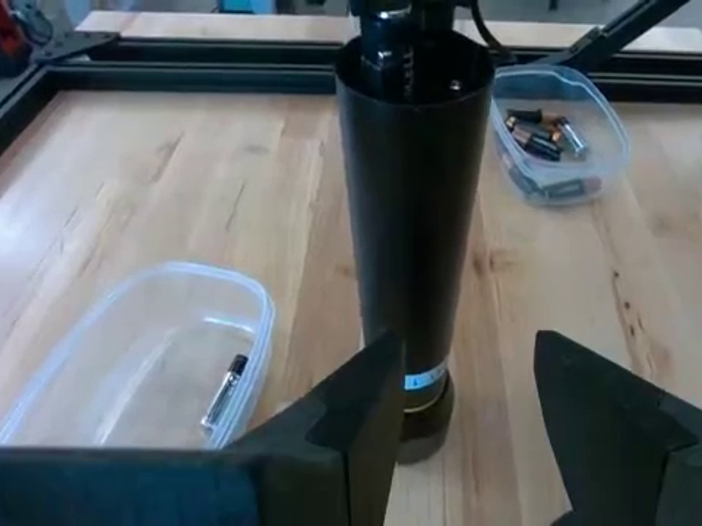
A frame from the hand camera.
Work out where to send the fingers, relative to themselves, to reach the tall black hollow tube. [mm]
left 13 millimetres; up 48 millimetres; forward 20 millimetres

